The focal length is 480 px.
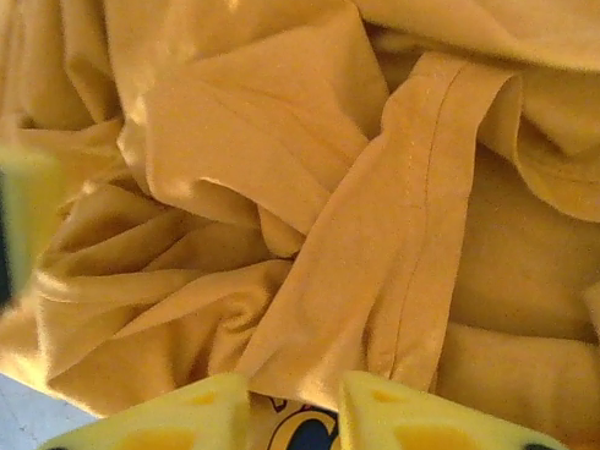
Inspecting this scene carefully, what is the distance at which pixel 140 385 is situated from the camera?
16.9 centimetres

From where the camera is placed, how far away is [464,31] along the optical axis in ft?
0.51

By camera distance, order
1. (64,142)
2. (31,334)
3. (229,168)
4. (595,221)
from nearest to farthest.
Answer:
1. (229,168)
2. (595,221)
3. (64,142)
4. (31,334)

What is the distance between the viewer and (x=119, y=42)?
18.8 centimetres

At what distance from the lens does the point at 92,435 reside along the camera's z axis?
0.07 metres

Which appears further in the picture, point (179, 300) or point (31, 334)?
point (31, 334)

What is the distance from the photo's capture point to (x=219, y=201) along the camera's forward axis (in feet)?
0.50

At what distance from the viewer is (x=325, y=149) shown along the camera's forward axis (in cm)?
16.4

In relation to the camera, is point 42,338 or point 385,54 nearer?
point 42,338

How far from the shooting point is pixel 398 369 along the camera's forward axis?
17.4cm

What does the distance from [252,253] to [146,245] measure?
42mm

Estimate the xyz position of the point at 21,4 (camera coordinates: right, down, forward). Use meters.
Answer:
(-0.139, -0.111, 0.232)

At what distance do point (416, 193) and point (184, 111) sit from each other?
81 millimetres

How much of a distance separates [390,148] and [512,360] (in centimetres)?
8.8

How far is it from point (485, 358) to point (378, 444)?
0.13m

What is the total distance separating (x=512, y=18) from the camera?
0.546 feet

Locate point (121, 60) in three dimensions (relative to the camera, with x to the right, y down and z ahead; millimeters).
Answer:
(-72, -67, 190)

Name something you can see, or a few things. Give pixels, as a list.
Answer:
- stitched hem band (390, 251)
